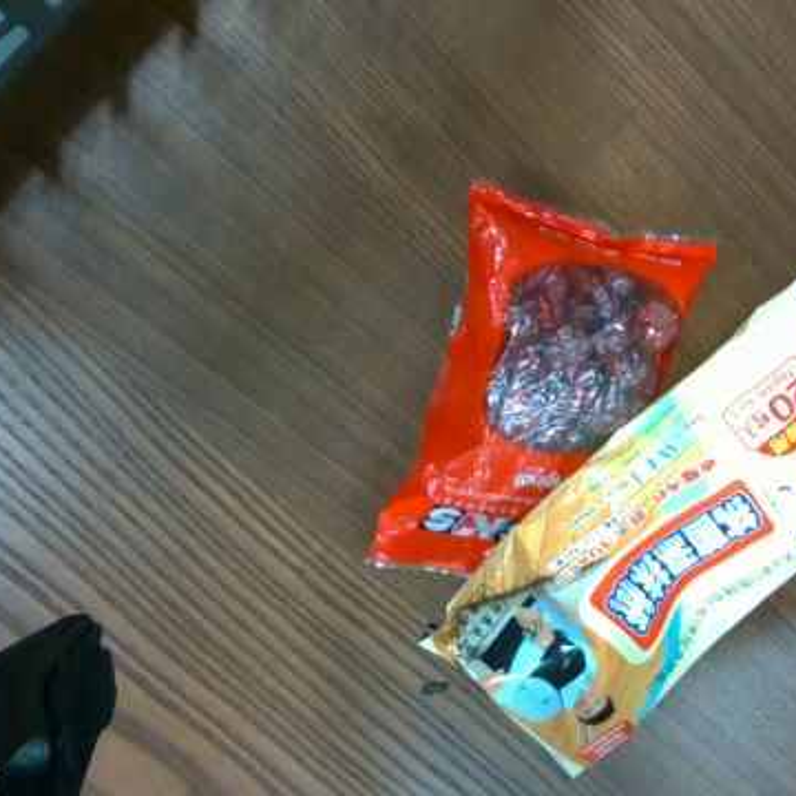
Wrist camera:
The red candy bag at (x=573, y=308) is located 20 centimetres from the end effector's fingertips.
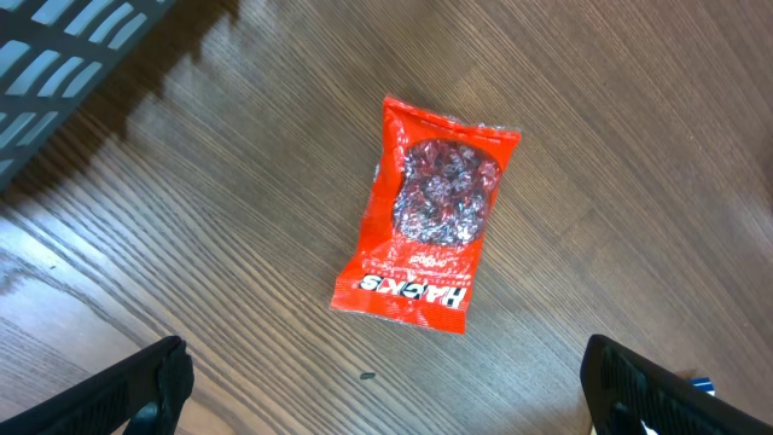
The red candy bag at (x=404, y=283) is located 21 centimetres from the end effector's fingertips.
